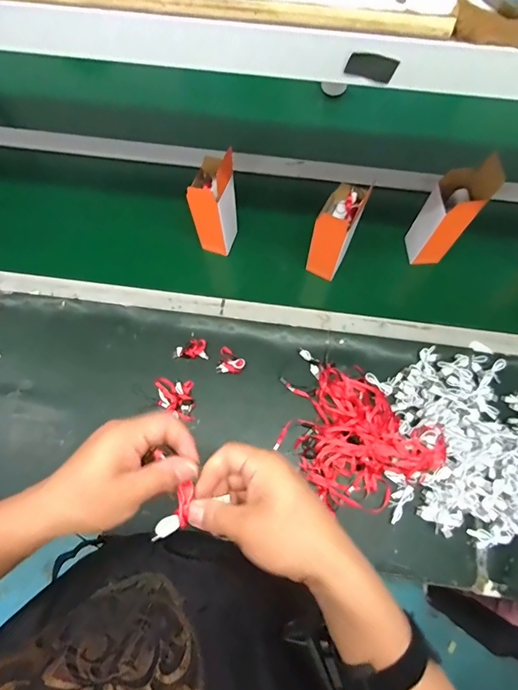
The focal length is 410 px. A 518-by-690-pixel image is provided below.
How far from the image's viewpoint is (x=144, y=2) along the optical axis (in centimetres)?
30.1

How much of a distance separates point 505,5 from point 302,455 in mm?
622

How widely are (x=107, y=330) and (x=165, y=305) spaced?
0.120m

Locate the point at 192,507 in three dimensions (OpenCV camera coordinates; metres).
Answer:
(-0.054, 0.132, 0.335)

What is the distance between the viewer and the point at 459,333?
0.788 meters

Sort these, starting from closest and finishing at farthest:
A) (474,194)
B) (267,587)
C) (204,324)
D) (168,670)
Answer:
(168,670) < (267,587) < (474,194) < (204,324)

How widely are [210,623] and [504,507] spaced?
0.550 metres

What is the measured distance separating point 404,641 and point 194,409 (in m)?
0.512

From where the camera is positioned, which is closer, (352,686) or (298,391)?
(352,686)

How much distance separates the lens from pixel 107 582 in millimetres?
346

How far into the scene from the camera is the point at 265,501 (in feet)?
1.059

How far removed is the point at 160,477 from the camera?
1.087 ft

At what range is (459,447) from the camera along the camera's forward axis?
68.8 cm

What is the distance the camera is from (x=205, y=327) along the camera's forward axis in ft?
2.606

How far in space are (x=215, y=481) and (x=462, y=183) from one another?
2.047 feet

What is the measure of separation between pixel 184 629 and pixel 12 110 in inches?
60.58

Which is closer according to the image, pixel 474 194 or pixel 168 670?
pixel 168 670

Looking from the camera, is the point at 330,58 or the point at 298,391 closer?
the point at 330,58

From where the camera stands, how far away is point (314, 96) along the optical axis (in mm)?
946

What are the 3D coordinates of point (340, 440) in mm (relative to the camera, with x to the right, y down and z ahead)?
(140, 163, 708)

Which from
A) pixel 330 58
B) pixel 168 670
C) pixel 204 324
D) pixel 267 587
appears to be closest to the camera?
pixel 168 670

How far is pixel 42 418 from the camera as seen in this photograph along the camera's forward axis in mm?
762

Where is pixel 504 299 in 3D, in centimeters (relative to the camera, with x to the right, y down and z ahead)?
(56.1, -10.5, 94.7)
